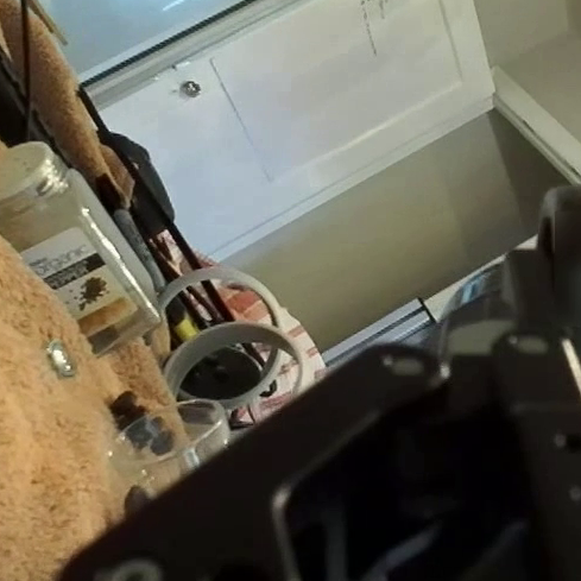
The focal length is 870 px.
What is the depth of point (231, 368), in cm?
59.8
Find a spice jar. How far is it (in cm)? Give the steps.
Position in the image: (32, 195)
Endpoints: (0, 156), (144, 333)
Size in the image = √((144 - 0)² + (333 - 156)²) = 228 px
Physical size ≈ 10.9 cm
Distance = focal length × physical size / size in the image = 870 × 10.9 / 228 = 41.6 cm
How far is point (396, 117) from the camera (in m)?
4.199
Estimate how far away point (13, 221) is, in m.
0.390
